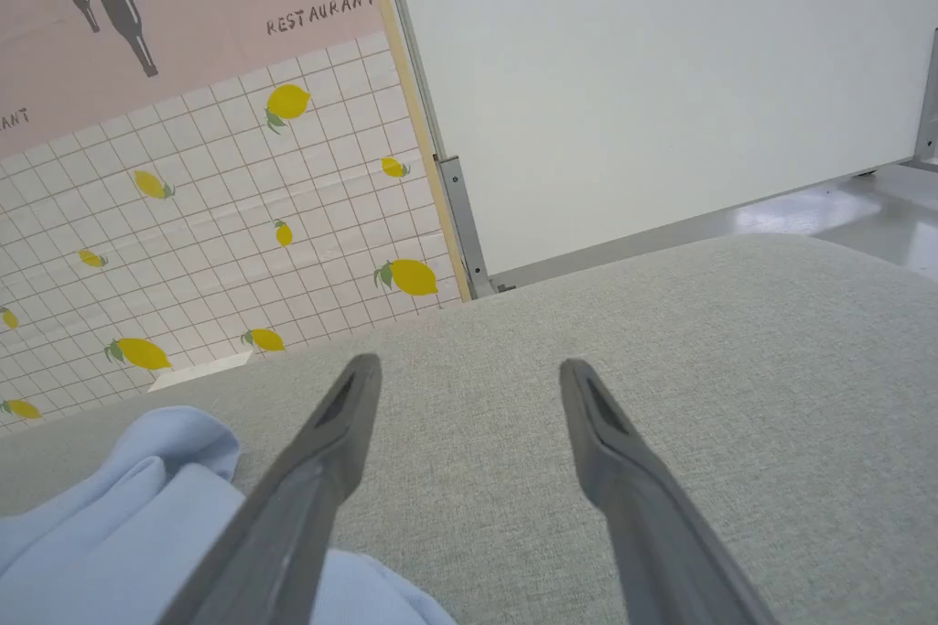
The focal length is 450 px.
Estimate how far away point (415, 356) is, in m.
0.340
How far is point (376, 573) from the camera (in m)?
0.175
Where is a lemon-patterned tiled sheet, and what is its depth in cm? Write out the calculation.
Location: (215, 230)
Endpoints: (104, 121), (175, 368)
Size in the image = √((175 − 104)² + (368 − 121)²) = 257 px
Physical size ≈ 48.7 cm
Distance = focal length × physical size ÷ size in the image = 450 × 48.7 ÷ 257 = 85.3 cm
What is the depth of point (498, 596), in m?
0.170
